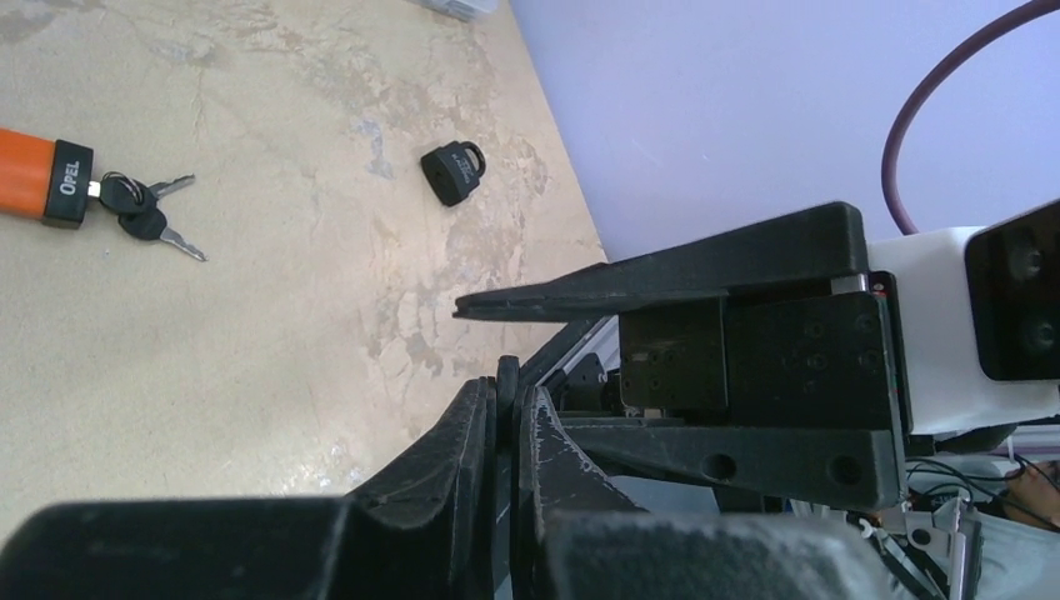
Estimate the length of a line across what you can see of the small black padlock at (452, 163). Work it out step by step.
Real size ≈ 5.2 cm
Edge pixels: (443, 146), (469, 193)
Apparent size = sqrt((469 - 443)^2 + (193 - 146)^2) = 54 px
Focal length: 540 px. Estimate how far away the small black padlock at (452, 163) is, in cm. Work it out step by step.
Depth = focal length * real size / apparent size = 540 * 5.2 / 54 = 52.0 cm
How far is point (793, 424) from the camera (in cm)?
15.3
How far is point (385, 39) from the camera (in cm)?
53.3
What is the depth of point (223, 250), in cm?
36.8
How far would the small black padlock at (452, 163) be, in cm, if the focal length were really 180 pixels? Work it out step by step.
Depth = focal length * real size / apparent size = 180 * 5.2 / 54 = 17.3 cm
